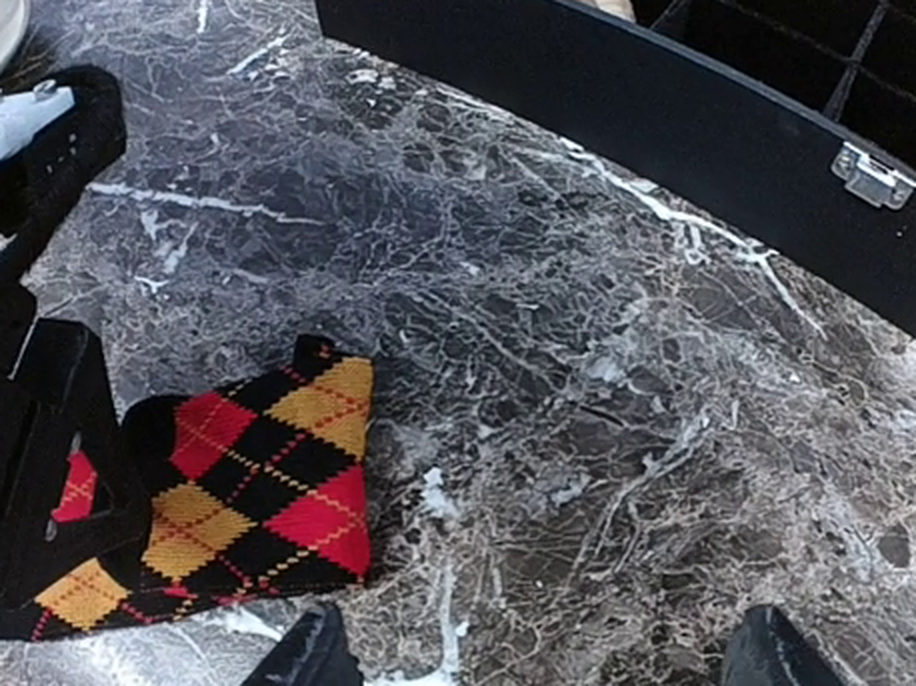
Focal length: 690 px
Operator: To reach the argyle sock at pixel (251, 467) from the image centre, should the gripper move away from or towards the image's left edge?
Robot: Towards
Operator: If you push the argyle sock at pixel (251, 467) sideways from its right side, as seen from the camera, does it move away from the gripper or toward the gripper?
Robot: Away from the gripper
